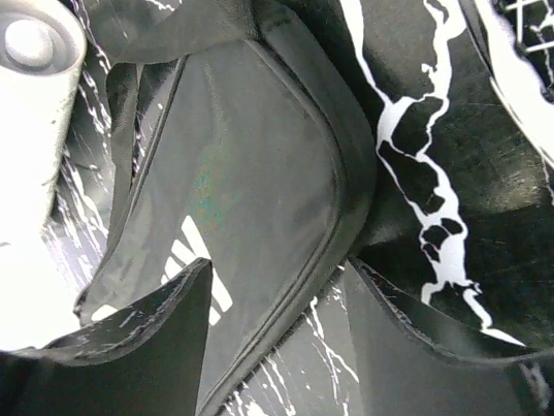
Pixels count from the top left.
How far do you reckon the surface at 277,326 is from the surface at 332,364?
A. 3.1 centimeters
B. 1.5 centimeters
A
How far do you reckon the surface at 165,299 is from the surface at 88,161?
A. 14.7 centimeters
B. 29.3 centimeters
B
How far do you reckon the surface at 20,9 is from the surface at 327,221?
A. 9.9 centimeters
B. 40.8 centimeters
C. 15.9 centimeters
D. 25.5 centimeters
D
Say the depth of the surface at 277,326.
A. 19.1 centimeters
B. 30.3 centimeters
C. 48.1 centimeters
A
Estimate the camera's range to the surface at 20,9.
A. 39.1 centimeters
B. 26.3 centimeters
B
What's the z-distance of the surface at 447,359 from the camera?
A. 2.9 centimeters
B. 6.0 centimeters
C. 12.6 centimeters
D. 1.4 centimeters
B
